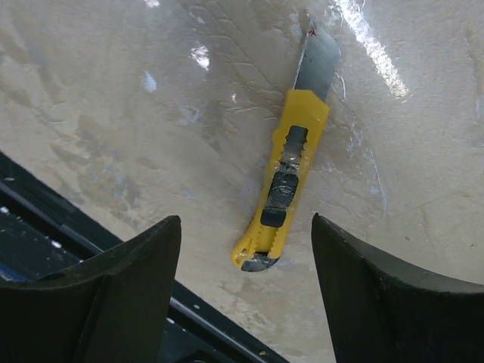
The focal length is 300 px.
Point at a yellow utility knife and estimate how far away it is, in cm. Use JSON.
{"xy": [296, 138], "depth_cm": 15.6}
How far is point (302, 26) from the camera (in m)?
0.137
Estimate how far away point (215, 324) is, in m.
0.268
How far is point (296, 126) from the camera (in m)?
0.153
